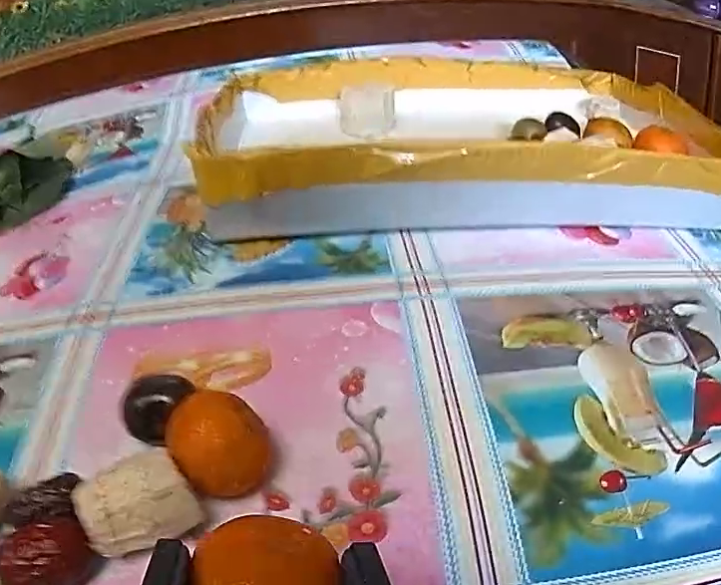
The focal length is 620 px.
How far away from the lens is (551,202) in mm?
289

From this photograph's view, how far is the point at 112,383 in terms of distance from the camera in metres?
0.22

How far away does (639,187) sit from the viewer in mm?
284

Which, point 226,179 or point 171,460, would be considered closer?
point 171,460

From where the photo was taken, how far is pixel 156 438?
187mm

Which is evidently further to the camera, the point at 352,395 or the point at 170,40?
the point at 170,40

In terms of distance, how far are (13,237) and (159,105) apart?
0.20m

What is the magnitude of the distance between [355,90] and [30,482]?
12.48 inches

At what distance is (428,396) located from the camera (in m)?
0.21

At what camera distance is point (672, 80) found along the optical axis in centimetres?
118.8

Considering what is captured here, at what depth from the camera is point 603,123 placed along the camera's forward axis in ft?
1.15

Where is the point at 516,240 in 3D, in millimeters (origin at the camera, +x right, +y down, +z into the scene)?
(75, -26, 290)

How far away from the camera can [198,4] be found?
3.848ft

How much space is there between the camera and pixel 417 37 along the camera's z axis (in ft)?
3.90

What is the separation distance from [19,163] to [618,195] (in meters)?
0.37

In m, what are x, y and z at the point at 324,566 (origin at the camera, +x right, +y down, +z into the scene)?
(-0.006, 0.053, 0.109)

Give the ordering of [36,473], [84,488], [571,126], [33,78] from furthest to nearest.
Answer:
[33,78], [571,126], [36,473], [84,488]

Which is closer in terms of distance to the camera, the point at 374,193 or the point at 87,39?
the point at 374,193

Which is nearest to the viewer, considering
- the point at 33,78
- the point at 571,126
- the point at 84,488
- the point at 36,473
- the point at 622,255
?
the point at 84,488

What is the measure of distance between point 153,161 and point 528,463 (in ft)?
1.10

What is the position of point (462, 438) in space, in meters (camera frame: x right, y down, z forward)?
(0.034, 0.046, 0.193)

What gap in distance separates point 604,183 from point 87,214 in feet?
0.96

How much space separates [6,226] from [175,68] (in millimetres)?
930
